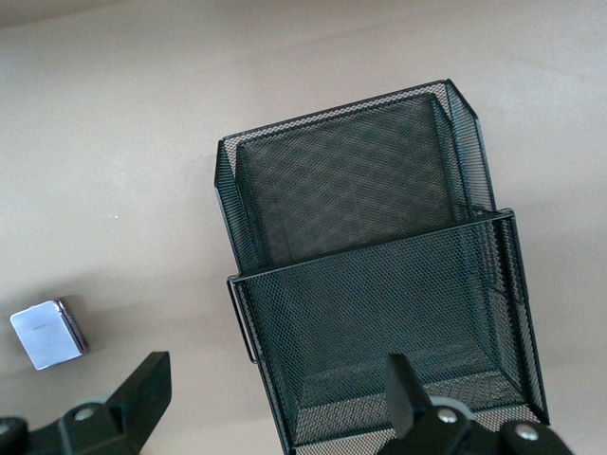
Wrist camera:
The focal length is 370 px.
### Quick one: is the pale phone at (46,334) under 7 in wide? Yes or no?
yes

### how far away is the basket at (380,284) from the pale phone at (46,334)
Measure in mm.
They're about 457 mm apart.

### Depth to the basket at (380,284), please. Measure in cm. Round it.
Close to 47 cm.

